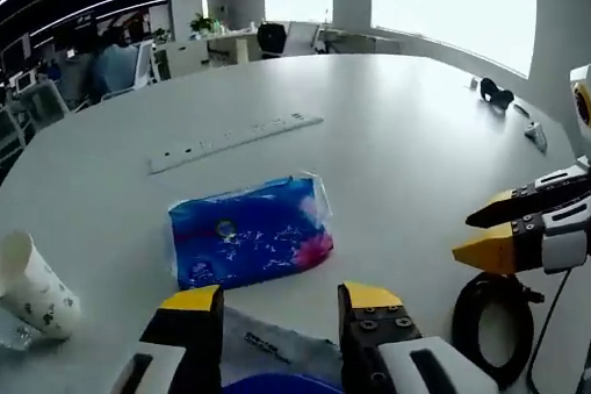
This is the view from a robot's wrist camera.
Q: Which half, top or bottom, does the white power strip occupy after the frame is given a three-quarter turn anticlockwise?
A: top
Q: Which direction, left or right, would you tug the white power strip to get it farther from the middle of the image?
A: left
Q: Applying a synthetic depth-of-field filter focused right near the lens, which would lose less detail, the white power strip or the blue plastic packet located at (261, 234)?
A: the blue plastic packet
Q: With y measured upward from the image's bottom edge, which of the white power strip or the blue plastic packet located at (261, 234) comes first when sorting by y ascending?
A: the blue plastic packet
